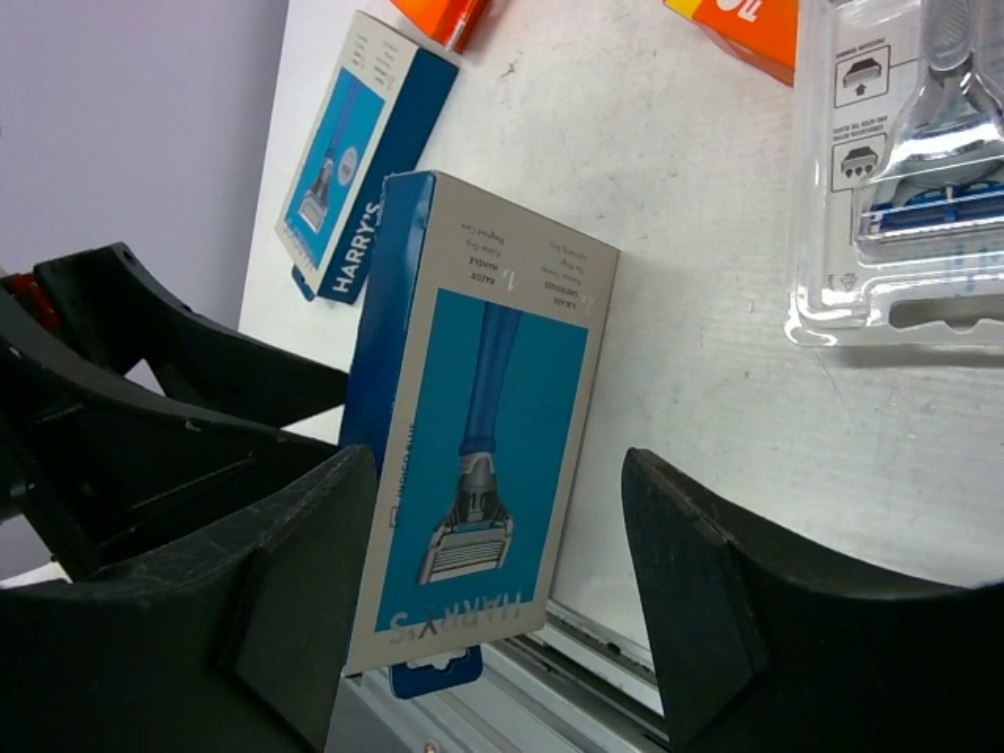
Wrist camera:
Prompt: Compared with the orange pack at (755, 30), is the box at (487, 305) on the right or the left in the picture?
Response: Left

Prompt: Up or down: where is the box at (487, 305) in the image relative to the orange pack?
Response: Down

